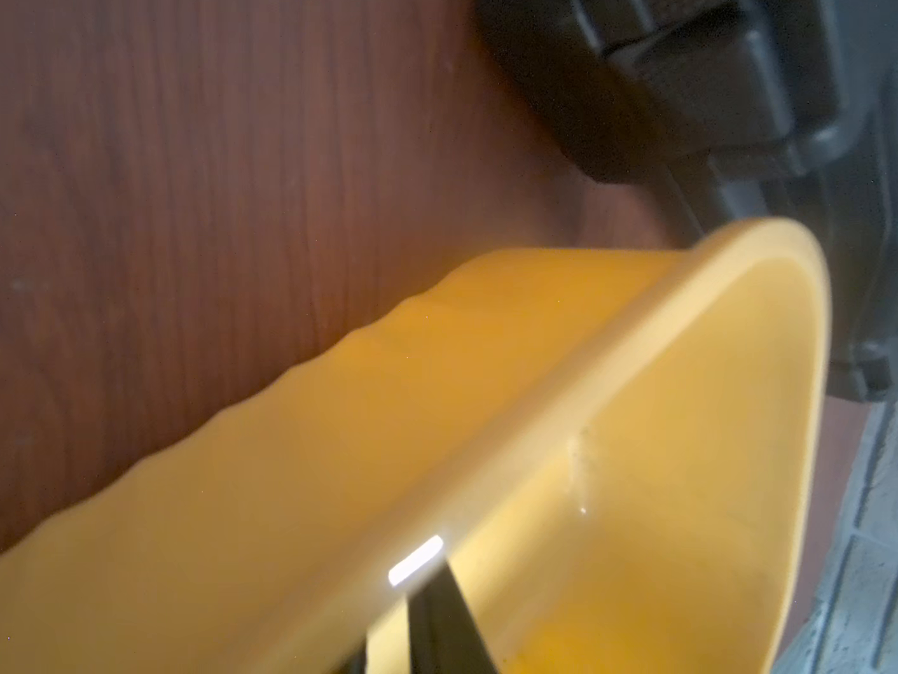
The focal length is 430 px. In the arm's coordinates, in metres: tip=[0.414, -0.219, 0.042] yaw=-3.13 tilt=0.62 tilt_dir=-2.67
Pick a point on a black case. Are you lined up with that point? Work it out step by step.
Black case: pixel (764, 62)
Going straight down, the gripper lands at: (350, 497)
Error right in the picture ≈ 0.050 m
Error up in the picture ≈ 0.090 m
Picture right, in the arm's axes = (cos(yaw), sin(yaw)) = (cos(-3.13), sin(-3.13)) = (-1.000, -0.012)
Picture up, in the arm's axes = (-sin(yaw), cos(yaw)) = (0.012, -1.000)
Move = error right × picture right + error up × picture up = 0.050 × (-1.000, -0.012) + 0.090 × (0.012, -1.000) = (-0.049, -0.091) m
Target = tip + move = (0.414, -0.219) + (-0.049, -0.091) = (0.365, -0.310) m
Distance to move = √((-0.049)² + (-0.091)²) = 0.103 m
Lined up (within 0.02 m)? 0.103 ≥ 0.02, so no
